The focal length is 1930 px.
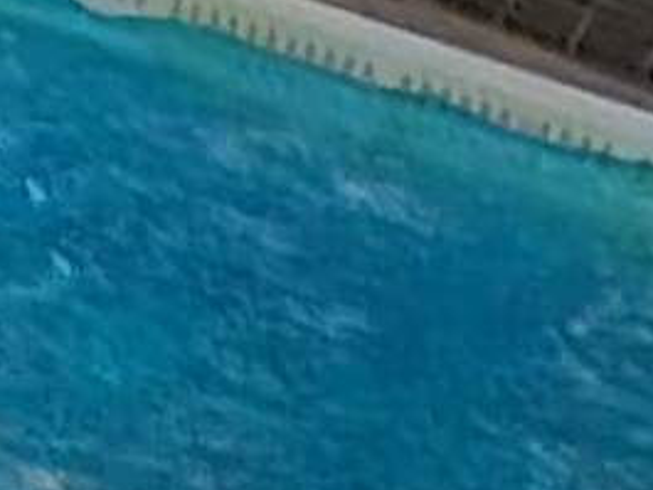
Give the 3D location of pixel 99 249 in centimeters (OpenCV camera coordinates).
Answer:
(-8.2, 0.2, 69.7)

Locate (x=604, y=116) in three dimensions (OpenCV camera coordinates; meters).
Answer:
(0.105, -0.049, 0.757)

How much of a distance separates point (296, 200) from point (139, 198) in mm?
63

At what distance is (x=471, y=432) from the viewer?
67.8cm

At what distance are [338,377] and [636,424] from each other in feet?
0.353

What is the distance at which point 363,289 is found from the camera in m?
0.721

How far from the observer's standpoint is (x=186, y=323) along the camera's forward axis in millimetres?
683

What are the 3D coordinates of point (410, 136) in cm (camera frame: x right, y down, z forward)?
(3.3, -4.3, 77.8)

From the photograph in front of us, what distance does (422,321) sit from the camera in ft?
2.348

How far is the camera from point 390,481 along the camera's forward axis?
0.653 meters

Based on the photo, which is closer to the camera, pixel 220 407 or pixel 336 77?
pixel 220 407

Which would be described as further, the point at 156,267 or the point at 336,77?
the point at 336,77

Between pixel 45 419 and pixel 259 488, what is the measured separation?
0.074m

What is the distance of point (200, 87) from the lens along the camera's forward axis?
784mm

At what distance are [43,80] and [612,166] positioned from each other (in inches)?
8.90

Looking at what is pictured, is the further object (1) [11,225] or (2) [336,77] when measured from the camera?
(2) [336,77]

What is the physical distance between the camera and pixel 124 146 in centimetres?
74.5

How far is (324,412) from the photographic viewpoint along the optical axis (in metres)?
0.667

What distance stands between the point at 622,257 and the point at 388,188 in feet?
0.303

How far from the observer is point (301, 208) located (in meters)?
0.743

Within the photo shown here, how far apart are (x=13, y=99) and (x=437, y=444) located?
22.4cm
